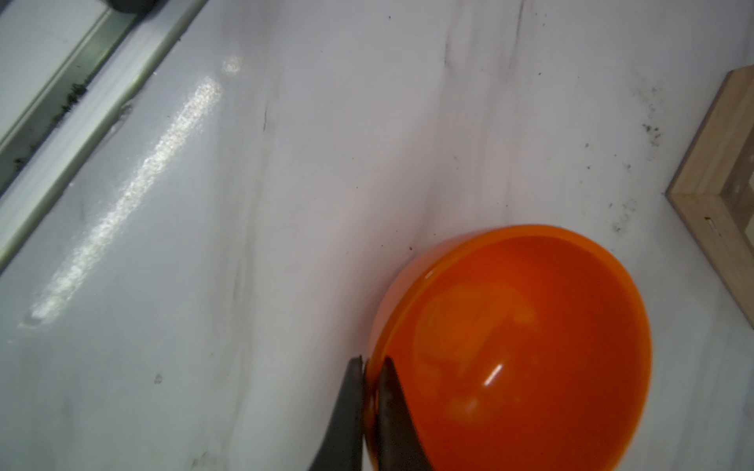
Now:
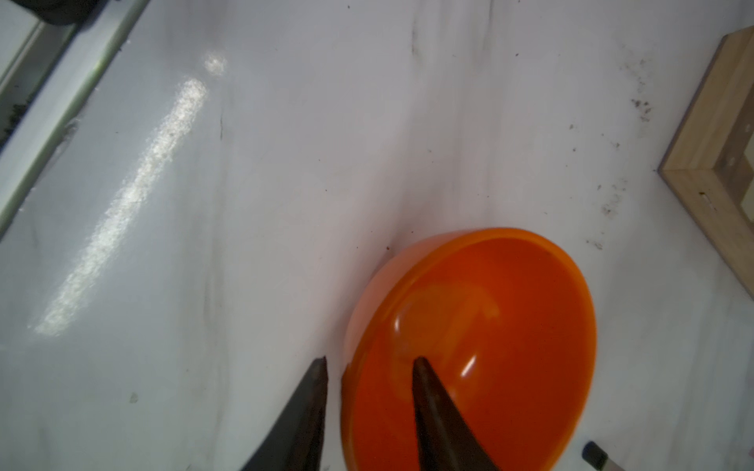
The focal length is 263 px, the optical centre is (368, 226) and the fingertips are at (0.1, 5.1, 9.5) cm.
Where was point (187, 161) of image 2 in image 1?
[230, 150]
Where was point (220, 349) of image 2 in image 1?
[245, 336]
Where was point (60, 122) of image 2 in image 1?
[118, 102]
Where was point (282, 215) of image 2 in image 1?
[314, 207]
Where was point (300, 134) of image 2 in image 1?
[336, 131]
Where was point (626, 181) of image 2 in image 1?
[636, 202]
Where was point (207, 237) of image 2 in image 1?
[243, 224]
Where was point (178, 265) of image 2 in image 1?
[212, 248]
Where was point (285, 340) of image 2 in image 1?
[308, 332]
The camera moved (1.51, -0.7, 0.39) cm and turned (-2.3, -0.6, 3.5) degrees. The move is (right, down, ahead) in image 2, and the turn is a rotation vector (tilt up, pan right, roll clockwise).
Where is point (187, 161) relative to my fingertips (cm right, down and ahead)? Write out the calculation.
In image 1: (230, 150)
Lens distortion: small
Without the rotation = (230, 150) rotated by (2.3, 0.6, -3.5) degrees = (227, 147)
Parallax in x = 227 - 187 = 40 px
Pixels from centre = 227 - 368 = -141 px
Depth = (focal length * move right - pixels from centre * move ahead) / parallax = (263 * 1.51 - (-141) * 0.39) / 40 = (397.13 - (-54.99)) / 40 = 452.12 / 40 = 11.3 cm
Right of the camera: about -7.8 cm
Down from the camera: about -2.6 cm
From the fingertips = (right, down, depth) - fingertips = (-7.8, -2.6, 11.3) - (0.1, 5.1, 9.5) = (-7.9, -7.7, 1.8) cm
Is that point where the fingertips would close? no
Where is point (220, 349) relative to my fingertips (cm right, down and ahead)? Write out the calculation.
In image 1: (245, 336)
Lens distortion: small
Without the rotation = (245, 336) rotated by (2.3, 0.6, -3.5) degrees = (257, 330)
Parallax in x = 257 - 220 = 37 px
Pixels from centre = 257 - 368 = -111 px
Depth = (focal length * move right - pixels from centre * move ahead) / parallax = (263 * 1.51 - (-111) * 0.39) / 37 = (397.13 - (-43.29)) / 37 = 440.42 / 37 = 11.9 cm
Right of the camera: about -6.7 cm
Down from the camera: about 5.2 cm
From the fingertips = (right, down, depth) - fingertips = (-6.7, 5.2, 11.9) - (0.1, 5.1, 9.5) = (-6.8, 0.1, 2.4) cm
Is that point where the fingertips would close? no
